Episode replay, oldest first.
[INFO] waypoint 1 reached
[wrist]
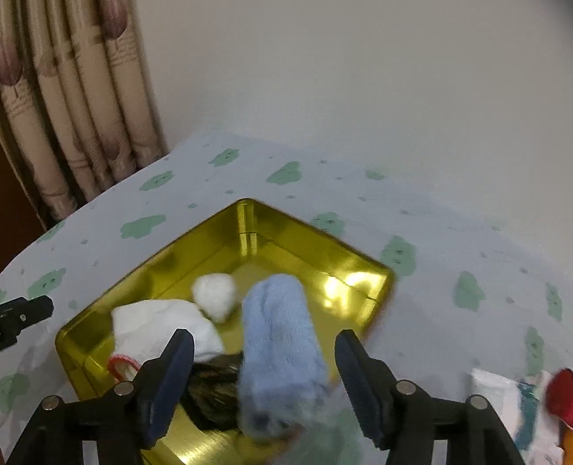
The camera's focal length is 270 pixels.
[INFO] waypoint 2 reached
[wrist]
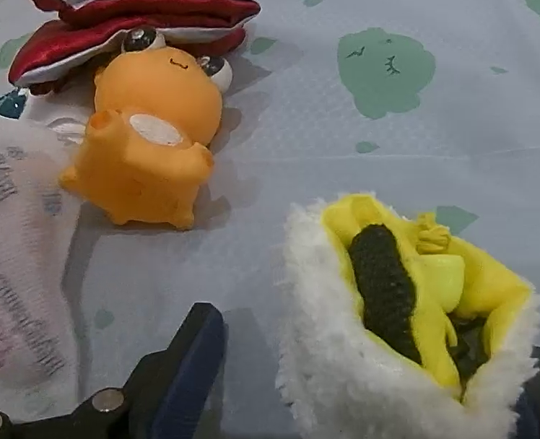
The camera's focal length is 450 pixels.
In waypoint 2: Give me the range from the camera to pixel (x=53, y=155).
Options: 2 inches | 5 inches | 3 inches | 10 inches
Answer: 5 inches
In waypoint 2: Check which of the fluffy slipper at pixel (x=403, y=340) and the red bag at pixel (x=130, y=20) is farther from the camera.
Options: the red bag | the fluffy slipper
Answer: the red bag
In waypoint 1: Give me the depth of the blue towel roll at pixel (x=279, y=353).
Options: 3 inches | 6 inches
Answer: 6 inches
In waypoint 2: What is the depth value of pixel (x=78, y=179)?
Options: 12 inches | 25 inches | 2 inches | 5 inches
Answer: 5 inches
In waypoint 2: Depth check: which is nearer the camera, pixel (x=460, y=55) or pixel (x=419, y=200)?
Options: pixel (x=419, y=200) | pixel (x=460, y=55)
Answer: pixel (x=419, y=200)
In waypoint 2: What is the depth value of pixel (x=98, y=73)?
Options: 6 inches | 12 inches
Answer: 6 inches
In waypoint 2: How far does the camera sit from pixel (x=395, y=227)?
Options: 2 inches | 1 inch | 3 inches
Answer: 3 inches
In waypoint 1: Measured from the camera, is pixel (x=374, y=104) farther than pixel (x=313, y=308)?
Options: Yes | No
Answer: Yes
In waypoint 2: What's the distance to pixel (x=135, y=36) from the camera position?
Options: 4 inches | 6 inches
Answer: 6 inches
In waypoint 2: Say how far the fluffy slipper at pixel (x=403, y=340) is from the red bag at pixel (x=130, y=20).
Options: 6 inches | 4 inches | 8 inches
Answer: 6 inches
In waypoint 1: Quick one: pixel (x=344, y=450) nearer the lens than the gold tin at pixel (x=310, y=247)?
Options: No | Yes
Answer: Yes
